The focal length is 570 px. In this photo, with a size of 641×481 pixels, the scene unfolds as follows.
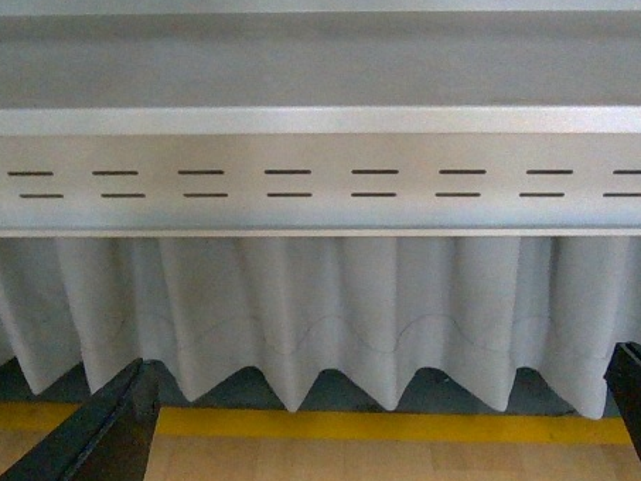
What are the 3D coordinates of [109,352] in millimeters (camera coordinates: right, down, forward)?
(-295, 158, 784)

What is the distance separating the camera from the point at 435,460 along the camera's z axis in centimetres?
76.8

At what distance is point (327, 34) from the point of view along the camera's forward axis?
0.527m

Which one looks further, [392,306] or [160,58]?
[392,306]

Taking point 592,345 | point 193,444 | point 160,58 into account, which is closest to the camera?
point 160,58

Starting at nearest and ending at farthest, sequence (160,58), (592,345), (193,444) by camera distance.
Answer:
1. (160,58)
2. (592,345)
3. (193,444)

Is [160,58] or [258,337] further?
[258,337]

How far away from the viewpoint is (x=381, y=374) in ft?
2.481

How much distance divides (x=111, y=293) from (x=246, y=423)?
27.8cm

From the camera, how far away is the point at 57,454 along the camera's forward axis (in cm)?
7.3

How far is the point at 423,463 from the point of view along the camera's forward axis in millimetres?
765

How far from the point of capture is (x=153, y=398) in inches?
3.73

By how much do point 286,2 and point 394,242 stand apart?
33.6 cm

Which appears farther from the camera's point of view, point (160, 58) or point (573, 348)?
point (573, 348)

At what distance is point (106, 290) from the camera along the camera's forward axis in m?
0.735

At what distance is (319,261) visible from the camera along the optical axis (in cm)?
75.3

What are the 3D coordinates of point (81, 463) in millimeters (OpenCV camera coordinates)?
(-31, 29, 73)

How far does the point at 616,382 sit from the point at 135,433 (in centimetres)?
8.1

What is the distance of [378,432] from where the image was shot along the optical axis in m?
0.817

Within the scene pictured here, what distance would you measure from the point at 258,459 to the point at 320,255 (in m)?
0.294

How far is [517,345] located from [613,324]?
0.441ft

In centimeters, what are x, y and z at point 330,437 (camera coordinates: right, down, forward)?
(1.4, 28.4, 81.1)

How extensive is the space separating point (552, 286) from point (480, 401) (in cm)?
22.0
